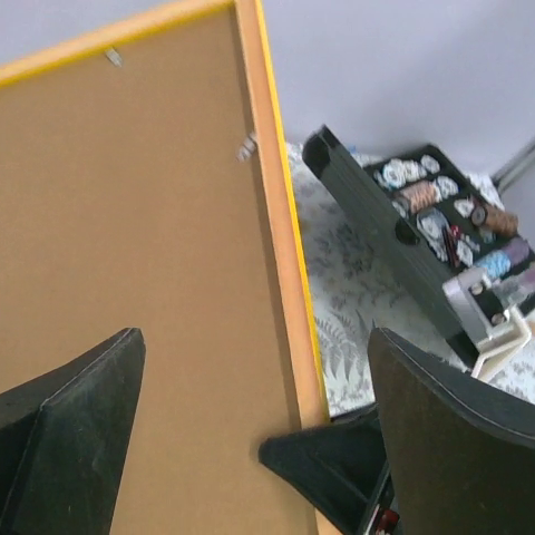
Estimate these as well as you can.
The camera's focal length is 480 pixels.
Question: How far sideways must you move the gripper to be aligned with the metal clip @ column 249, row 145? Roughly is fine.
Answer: 1 cm to the left

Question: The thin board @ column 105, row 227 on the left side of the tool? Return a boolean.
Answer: True

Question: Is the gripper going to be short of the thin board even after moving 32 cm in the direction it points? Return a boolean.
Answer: False

